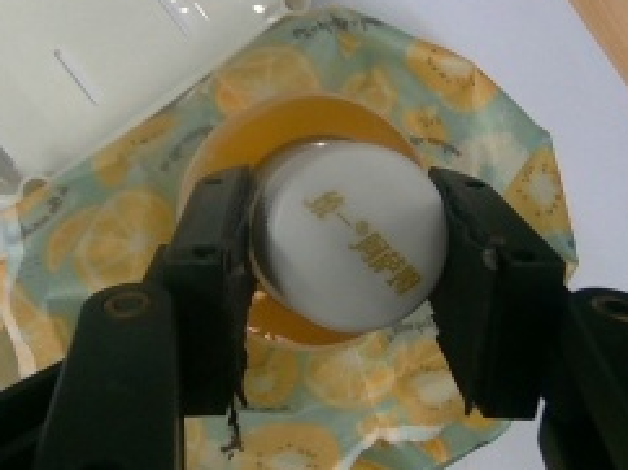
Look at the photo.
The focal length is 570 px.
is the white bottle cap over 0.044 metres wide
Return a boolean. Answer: false
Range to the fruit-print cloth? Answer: approx. 0.257 metres
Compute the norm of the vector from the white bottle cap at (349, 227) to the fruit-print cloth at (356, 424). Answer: approx. 0.195 metres
